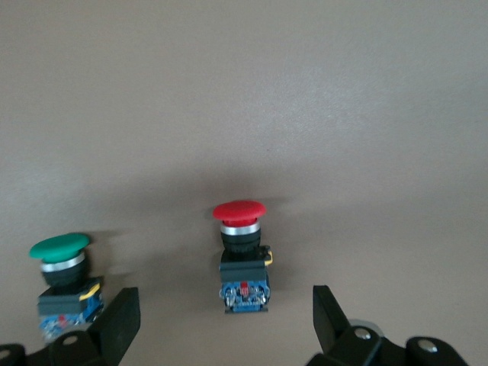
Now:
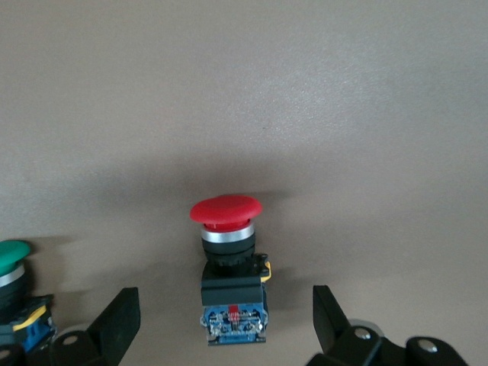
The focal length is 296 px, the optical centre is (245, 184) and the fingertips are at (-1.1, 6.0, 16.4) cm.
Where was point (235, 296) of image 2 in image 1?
[245, 275]
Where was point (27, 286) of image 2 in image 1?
[86, 268]
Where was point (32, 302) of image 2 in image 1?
[89, 281]
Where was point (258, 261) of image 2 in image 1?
[262, 251]
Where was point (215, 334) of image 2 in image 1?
[230, 304]
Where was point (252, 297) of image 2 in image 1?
[258, 276]
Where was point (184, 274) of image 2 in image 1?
[207, 259]
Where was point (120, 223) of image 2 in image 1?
[157, 221]
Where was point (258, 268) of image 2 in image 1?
[263, 255]
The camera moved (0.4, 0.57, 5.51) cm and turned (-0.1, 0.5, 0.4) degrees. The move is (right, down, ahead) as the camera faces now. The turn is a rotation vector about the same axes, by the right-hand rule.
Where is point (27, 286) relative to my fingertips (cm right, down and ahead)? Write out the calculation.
In image 1: (86, 268)
Lens distortion: small
Without the rotation = (86, 268) rotated by (0.1, -0.5, -0.4) degrees = (83, 269)
Parallax in x = 83 − 27 = 56 px
Pixels from centre = 83 − 245 = -162 px
Depth = (focal length × move right − pixels from centre × move ahead) ÷ parallax = (296 × 0.4 − (-162) × 5.51) ÷ 56 = (118.4 − (-892.62)) ÷ 56 = 1011.02 ÷ 56 = 18.1 cm
Right of the camera ≈ -13.6 cm
Down from the camera ≈ 6.3 cm
From the fingertips = (right, down, depth) − fingertips = (-13.6, 6.3, 18.1) − (-1.1, 6.0, 16.4) = (-12.5, 0.3, 1.7) cm
Between the fingers? no
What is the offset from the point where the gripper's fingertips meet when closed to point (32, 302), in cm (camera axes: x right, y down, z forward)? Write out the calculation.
In image 1: (89, 281)
Lens distortion: small
Without the rotation = (89, 281) rotated by (0.1, -0.5, -0.4) degrees = (86, 282)
Parallax in x = 86 − 32 = 54 px
Pixels from centre = 86 − 245 = -159 px
Depth = (focal length × move right − pixels from centre × move ahead) ÷ parallax = (296 × 0.4 − (-159) × 5.51) ÷ 54 = (118.4 − (-876.09)) ÷ 54 = 994.49 ÷ 54 = 18.4 cm
Right of the camera ≈ -13.4 cm
Down from the camera ≈ 7.4 cm
From the fingertips = (right, down, depth) − fingertips = (-13.4, 7.4, 18.4) − (-1.1, 6.0, 16.4) = (-12.3, 1.4, 2.0) cm
Between the fingers? no
